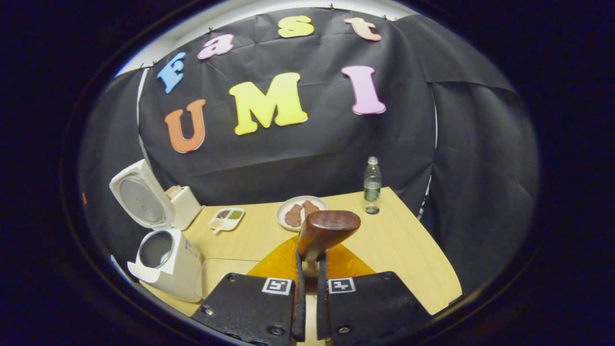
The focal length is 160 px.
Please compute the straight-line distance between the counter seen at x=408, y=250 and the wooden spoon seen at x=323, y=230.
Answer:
It's about 43.0 cm.
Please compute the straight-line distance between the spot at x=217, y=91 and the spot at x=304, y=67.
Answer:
It's about 47.1 cm.
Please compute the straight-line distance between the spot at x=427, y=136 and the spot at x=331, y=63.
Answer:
It's about 70.4 cm.
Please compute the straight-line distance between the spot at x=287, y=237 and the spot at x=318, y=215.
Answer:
It's about 45.8 cm.
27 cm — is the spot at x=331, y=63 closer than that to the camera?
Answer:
Nope
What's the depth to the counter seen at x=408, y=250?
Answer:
32.6 cm from the camera.
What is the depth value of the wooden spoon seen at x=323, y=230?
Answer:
It's 7.3 cm away.
